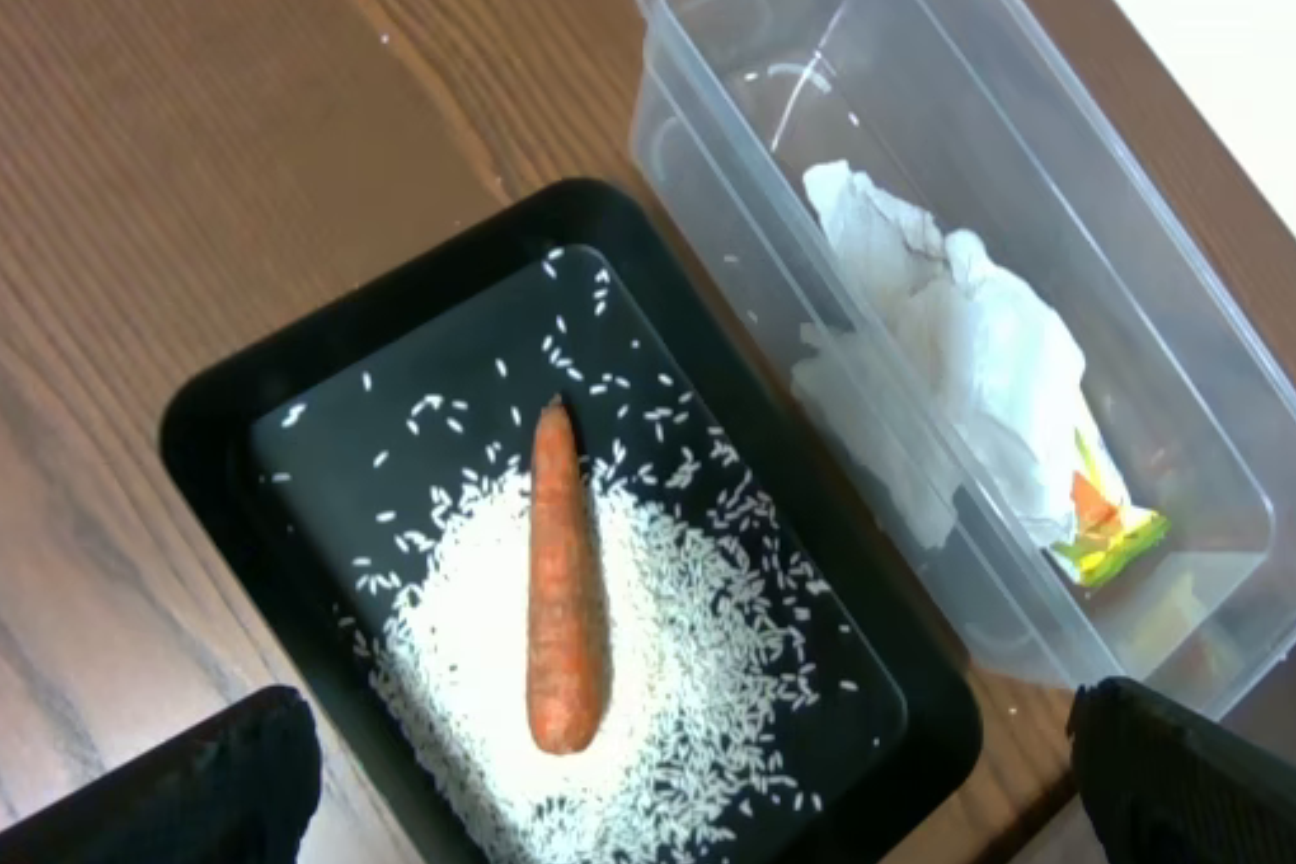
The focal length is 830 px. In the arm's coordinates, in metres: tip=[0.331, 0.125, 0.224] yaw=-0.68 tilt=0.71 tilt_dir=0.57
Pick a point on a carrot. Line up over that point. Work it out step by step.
Carrot: at (567, 623)
Where the gripper would land: (534, 648)
Offset right in the image ≈ 0.011 m
Offset up in the image ≈ 0.009 m
Image right, in the arm's axes = (cos(yaw), sin(yaw)) = (cos(-0.68), sin(-0.68)) = (0.778, -0.629)
Image up, in the arm's axes = (-sin(yaw), cos(yaw)) = (0.629, 0.778)
Move = offset right × image right + offset up × image up = 0.011 × (0.778, -0.629) + 0.009 × (0.629, 0.778) = (0.014, 0.000) m
New position = tip + move = (0.331, 0.125) + (0.014, 0.000) = (0.345, 0.125) m
Length of the move = √(0.014² + 0.000²) = 0.014 m
Lined up already (within 0.02 m)? 0.014 < 0.02, so yes
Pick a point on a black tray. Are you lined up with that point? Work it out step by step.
Black tray: at (410, 341)
Where the gripper would land: (534, 648)
Offset right in the image ≈ -0.051 m
Offset up in the image ≈ 0.116 m
Image right, in the arm's axes = (cos(yaw), sin(yaw)) = (cos(-0.68), sin(-0.68)) = (0.778, -0.629)
Image up, in the arm's axes = (-sin(yaw), cos(yaw)) = (0.629, 0.778)
Move = offset right × image right + offset up × image up = -0.051 × (0.778, -0.629) + 0.116 × (0.629, 0.778) = (0.033, 0.122) m
New position = tip + move = (0.331, 0.125) + (0.033, 0.122) = (0.364, 0.247) m
Length of the move = √(0.033² + 0.122²) = 0.126 m
Lined up (within 0.02 m)? 0.126 ≥ 0.02, so no
